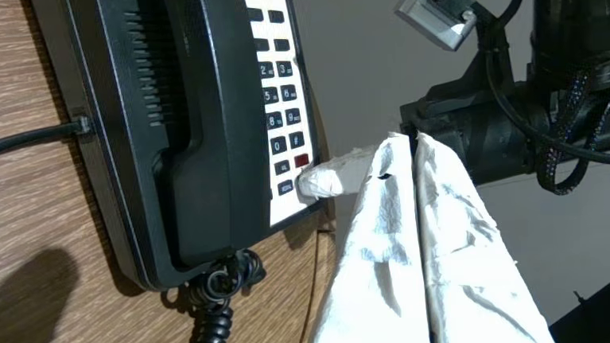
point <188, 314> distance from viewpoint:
0.30 m.
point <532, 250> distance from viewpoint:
0.82 m.
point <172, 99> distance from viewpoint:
0.26 m.
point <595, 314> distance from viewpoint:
0.38 m.
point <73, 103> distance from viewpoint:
0.25 m.
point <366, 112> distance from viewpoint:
0.90 m.
